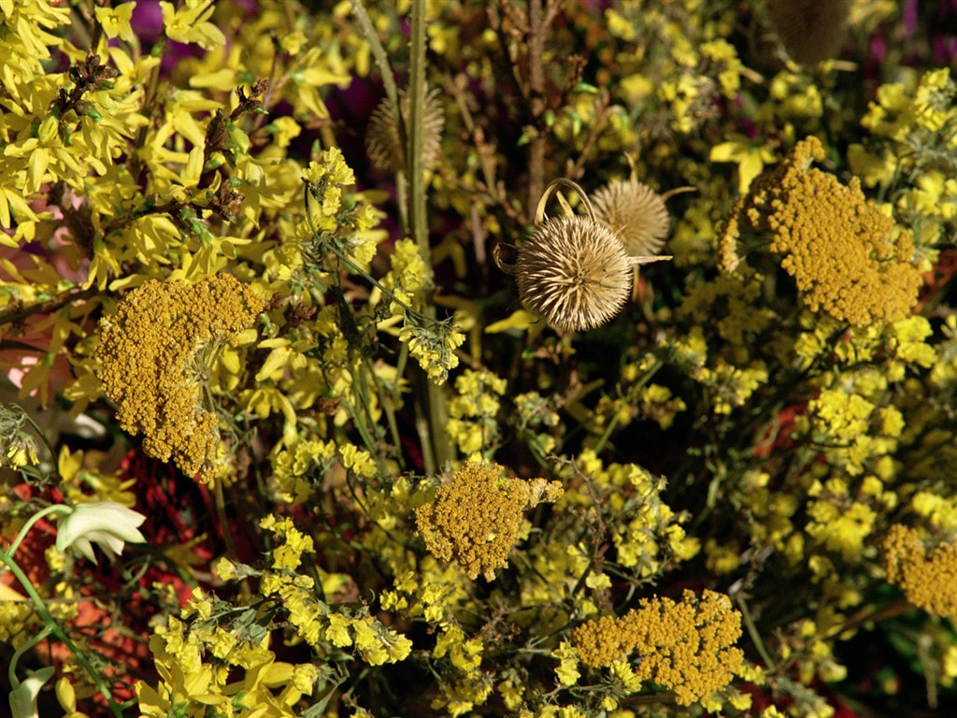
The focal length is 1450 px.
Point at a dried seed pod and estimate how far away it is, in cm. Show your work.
Pixel: (569, 267)
Endpoints: (539, 200), (600, 323)
Size in the image = √((600 - 539)² + (323 - 200)²) = 137 px
True size ≈ 4.8 cm
Distance = focal length × true size / size in the image = 1450 × 4.8 / 137 = 50.8 cm
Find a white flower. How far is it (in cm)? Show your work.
Pixel: (100, 528)
Endpoints: (56, 533), (146, 519)
Size in the image = √((146 - 56)² + (533 - 519)²) = 91 px
True size ≈ 3.1 cm
Distance = focal length × true size / size in the image = 1450 × 3.1 / 91 = 49.4 cm
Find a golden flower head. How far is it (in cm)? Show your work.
Pixel: (169, 361)
Endpoints: (150, 454), (187, 284)
Size in the image = √((187 - 150)² + (454 - 284)²) = 174 px
True size ≈ 5.9 cm
Distance = focal length × true size / size in the image = 1450 × 5.9 / 174 = 49.2 cm
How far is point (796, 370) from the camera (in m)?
0.577
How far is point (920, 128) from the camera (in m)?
0.579
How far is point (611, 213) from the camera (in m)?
0.580
